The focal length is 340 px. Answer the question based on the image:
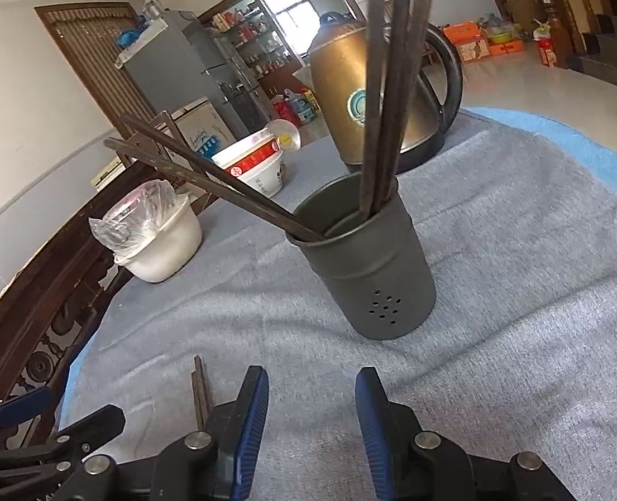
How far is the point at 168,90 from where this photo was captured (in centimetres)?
260.2

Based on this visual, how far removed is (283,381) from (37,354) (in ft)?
1.77

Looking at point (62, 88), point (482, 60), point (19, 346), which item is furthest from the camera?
point (482, 60)

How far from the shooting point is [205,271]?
0.51m

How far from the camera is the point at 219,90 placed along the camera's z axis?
261.3cm

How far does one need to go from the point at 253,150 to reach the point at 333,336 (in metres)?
0.38

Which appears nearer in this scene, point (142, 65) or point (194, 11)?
point (142, 65)

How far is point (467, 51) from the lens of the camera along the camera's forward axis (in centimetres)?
314.9

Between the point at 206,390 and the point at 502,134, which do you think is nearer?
the point at 206,390

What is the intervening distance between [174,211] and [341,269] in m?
0.43

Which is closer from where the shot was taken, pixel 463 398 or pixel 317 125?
pixel 463 398

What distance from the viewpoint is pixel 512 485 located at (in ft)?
0.18

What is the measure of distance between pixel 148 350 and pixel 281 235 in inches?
9.53

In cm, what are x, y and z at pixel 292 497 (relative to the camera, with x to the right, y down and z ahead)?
(-1.0, 15.5, 17.6)

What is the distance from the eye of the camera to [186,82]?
2561mm

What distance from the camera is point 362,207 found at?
183mm

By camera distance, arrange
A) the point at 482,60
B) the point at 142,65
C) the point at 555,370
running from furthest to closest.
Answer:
the point at 482,60 → the point at 142,65 → the point at 555,370

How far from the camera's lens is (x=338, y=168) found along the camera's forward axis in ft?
1.85

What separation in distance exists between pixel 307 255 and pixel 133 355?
1.173ft

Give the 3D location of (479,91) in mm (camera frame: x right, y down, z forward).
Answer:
(1373, -1326, 2329)

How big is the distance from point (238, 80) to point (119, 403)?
3.47m

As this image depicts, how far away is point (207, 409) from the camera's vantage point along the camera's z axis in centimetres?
27.2

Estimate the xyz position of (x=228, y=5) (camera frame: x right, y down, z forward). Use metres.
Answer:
(-1.021, -3.249, 3.578)
